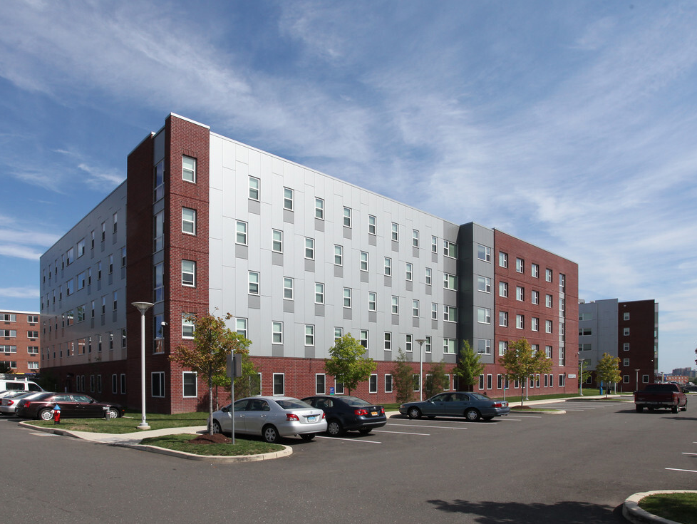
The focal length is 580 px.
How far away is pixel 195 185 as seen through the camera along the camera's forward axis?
105 ft

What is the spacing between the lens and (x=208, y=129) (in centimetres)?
3286

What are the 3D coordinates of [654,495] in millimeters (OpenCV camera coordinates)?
(4961, 3777, 9380)

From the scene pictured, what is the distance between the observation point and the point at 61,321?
52137mm

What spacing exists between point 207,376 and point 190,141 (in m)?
17.1

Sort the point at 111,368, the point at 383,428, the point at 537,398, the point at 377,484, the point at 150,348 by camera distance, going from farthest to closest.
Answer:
the point at 537,398 → the point at 111,368 → the point at 150,348 → the point at 383,428 → the point at 377,484

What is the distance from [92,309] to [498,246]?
3592 cm

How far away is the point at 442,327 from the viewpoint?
162 feet

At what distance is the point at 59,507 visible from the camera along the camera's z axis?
877 cm

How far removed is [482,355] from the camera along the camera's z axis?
51.7 m

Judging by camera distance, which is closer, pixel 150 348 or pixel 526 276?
pixel 150 348

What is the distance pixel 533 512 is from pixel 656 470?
5.72 m

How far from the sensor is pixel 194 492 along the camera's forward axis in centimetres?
1006

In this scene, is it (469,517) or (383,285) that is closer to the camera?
(469,517)

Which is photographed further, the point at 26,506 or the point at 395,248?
the point at 395,248

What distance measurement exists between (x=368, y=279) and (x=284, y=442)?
2414 centimetres

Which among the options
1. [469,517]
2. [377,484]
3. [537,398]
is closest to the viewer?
[469,517]

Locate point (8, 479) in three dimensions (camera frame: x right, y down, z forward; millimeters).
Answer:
(-6577, 4202, 11149)

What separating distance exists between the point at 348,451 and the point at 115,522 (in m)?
9.09

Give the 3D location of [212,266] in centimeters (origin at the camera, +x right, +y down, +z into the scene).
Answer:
(-760, 28, 3216)

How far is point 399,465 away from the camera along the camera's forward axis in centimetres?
1340

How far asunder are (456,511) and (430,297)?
3978cm

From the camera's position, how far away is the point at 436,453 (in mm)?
15793
